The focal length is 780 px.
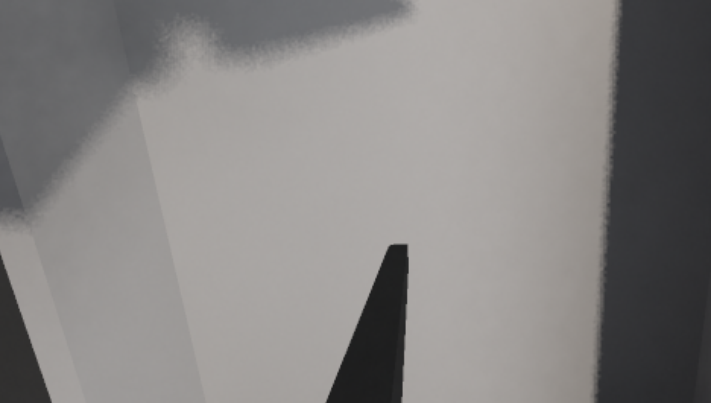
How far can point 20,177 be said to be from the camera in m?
0.175

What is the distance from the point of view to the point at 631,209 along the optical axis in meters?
0.243

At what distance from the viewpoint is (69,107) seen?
0.196 meters

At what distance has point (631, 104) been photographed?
225mm

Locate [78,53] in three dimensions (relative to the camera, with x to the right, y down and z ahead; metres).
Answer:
(-0.068, -0.037, 0.202)

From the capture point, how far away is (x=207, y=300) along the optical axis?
0.273 metres

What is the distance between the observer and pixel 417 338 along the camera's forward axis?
27.5 centimetres

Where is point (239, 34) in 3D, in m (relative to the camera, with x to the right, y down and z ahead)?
(-0.033, -0.048, 0.225)

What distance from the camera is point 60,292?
0.626 feet

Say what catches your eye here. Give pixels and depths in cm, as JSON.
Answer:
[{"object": "bin", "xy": [439, 84], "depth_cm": 22.7}]

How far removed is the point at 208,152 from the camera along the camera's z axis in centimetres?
24.5
